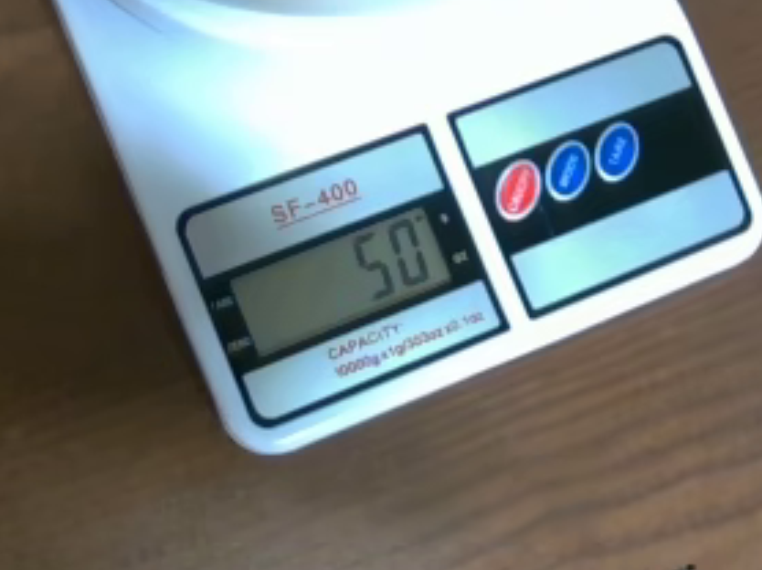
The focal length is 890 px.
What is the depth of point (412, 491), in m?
0.22
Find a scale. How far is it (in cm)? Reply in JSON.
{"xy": [442, 174], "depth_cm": 22.1}
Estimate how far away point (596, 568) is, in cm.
22.3
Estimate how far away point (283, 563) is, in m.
0.22
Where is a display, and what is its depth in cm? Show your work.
Position in the image: (374, 267)
Edge pixels: (246, 318), (437, 242)
Size in pixels = √((437 - 246)² + (318 - 242)²) = 206 px
Physical size ≈ 5.1 cm
Distance from the camera = focal length × physical size / size in pixels = 890 × 5.1 / 206 = 22.0 cm
